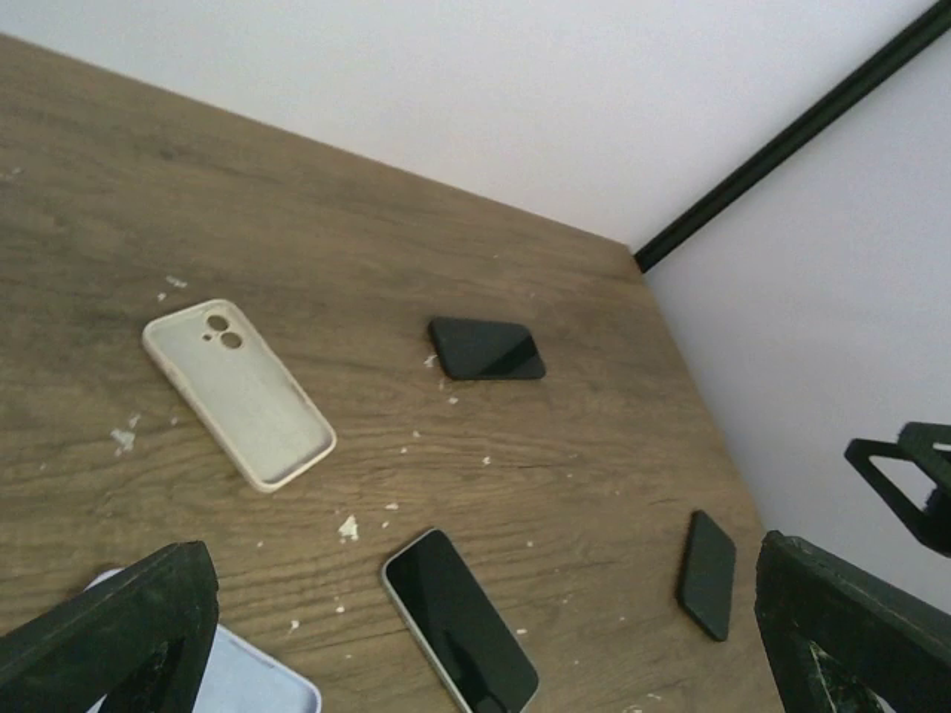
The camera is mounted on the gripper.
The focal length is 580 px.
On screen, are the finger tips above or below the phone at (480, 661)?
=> above
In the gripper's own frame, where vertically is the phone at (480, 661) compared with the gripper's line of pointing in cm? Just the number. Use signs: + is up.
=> -31.5
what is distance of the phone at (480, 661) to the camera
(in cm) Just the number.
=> 43.3
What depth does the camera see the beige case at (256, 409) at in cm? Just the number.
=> 43.6
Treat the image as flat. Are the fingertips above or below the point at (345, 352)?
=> below
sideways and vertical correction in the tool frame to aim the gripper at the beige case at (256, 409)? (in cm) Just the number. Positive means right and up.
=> -17.0, -14.4
